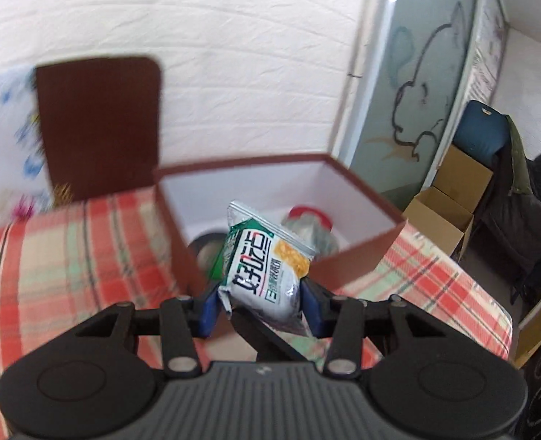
how much further is the blue chair @ (483, 130) than the red plaid cloth @ (69, 250) from the cam
79.3 centimetres
Distance of the open brown box @ (356, 259) from the lens?
31.3 centimetres
I need to know: is the black tape roll @ (205, 243) over 60 centimetres from the camera? True or false?
False
Tell me the distance between the open brown box @ (356, 259) and the blue chair @ (483, 130).
143.8 centimetres
How much distance separates the camera from the surface at (42, 314)?
21.8 centimetres
Depth of the surface at (155, 391) from the viewer?
4.8 centimetres
How far into the scene is the surface at (371, 161), counting from the camera?
91.8 centimetres
At what distance from the camera does the surface at (217, 198) appear?
38.3 centimetres
